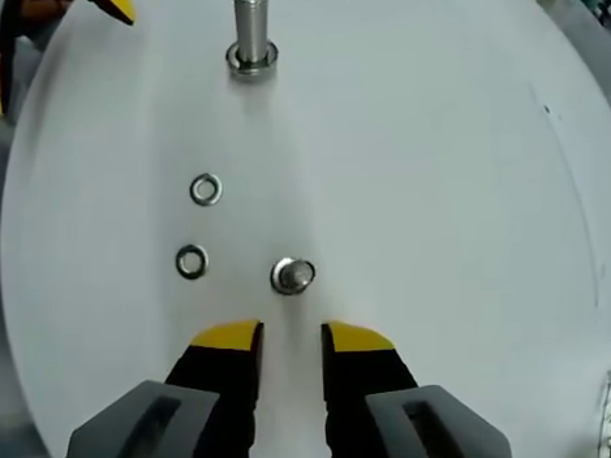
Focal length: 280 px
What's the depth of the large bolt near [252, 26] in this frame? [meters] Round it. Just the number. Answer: 0.14
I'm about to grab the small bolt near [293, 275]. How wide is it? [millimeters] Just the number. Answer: 24
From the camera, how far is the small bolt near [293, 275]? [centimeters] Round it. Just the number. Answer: 15
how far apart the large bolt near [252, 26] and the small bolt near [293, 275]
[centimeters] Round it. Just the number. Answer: 15
